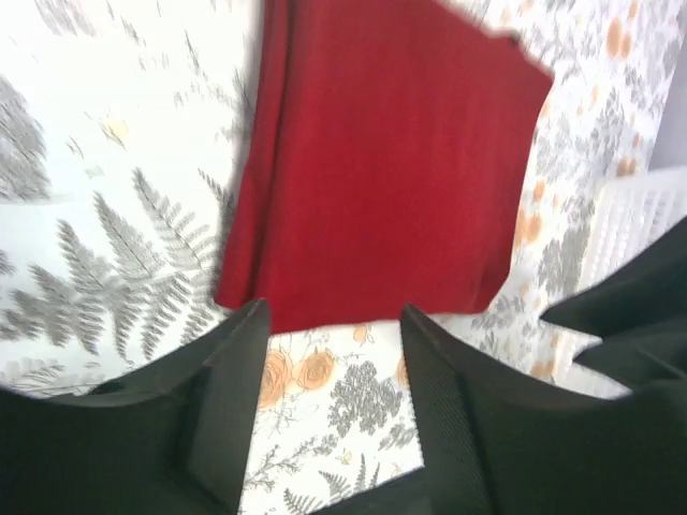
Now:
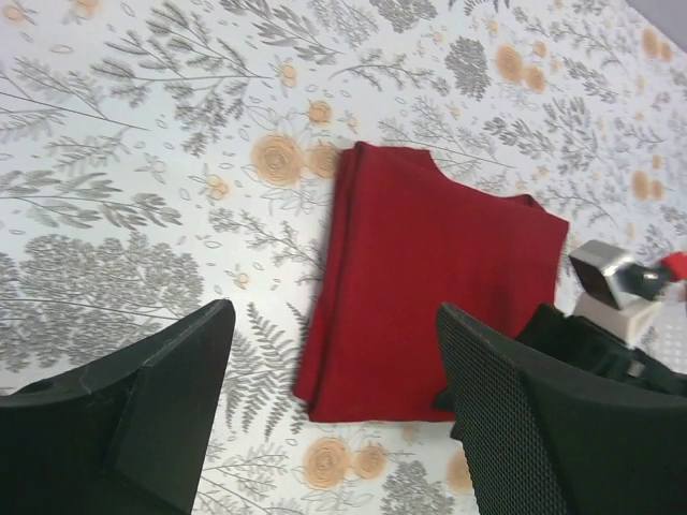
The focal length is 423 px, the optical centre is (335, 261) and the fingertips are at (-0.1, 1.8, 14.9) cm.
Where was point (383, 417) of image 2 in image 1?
[333, 322]
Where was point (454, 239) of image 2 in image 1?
[434, 83]
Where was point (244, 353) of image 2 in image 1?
[134, 249]
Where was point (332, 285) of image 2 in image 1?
[266, 157]
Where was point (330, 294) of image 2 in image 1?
[263, 170]
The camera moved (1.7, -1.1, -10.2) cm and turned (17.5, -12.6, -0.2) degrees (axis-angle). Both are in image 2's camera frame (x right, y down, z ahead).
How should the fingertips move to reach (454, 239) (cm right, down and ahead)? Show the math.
In image 1: (434, 83)
Lens distortion: small
Corrected for the turn = (434, 83) rotated by (-17.5, 12.6, 0.2) degrees = (528, 215)
Parallax in x = 528 - 454 = 74 px
Pixels from centre = 528 - 335 = 193 px
Depth = (focal length · move right - pixels from centre · move ahead) / parallax = (423 · 1.7 - 193 · (-10.2)) / 74 = (719.1 - (-1968.6)) / 74 = 2687.7 / 74 = 36.3 cm
Right of the camera = (x - centre x) · depth / focal length = (454 - 335) · 36.3 / 423 = 10.2 cm
Down from the camera = (y - centre y) · depth / focal length = (239 - 261) · 36.3 / 423 = -1.9 cm
From the fingertips = (right, down, depth) - fingertips = (10.2, -1.9, 36.3) - (-0.1, 1.8, 14.9) = (10.3, -3.7, 21.4) cm
Between the fingers? no
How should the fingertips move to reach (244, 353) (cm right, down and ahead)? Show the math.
In image 1: (134, 249)
Lens distortion: small
Corrected for the turn = (134, 249) rotated by (-17.5, 12.6, 0.2) degrees = (234, 377)
Parallax in y = 377 - 353 = 24 px
Pixels from centre = 377 - 261 = 116 px
Depth = (focal length · move down - pixels from centre · move ahead) / parallax = (423 · (-1.1) - 116 · (-10.2)) / 24 = (-465.3 - (-1183.2)) / 24 = 717.9 / 24 = 29.9 cm
Right of the camera = (x - centre x) · depth / focal length = (244 - 335) · 29.9 / 423 = -6.4 cm
Down from the camera = (y - centre y) · depth / focal length = (353 - 261) · 29.9 / 423 = 6.5 cm
From the fingertips = (right, down, depth) - fingertips = (-6.4, 6.5, 29.9) - (-0.1, 1.8, 14.9) = (-6.3, 4.7, 15.0) cm
Between the fingers? no
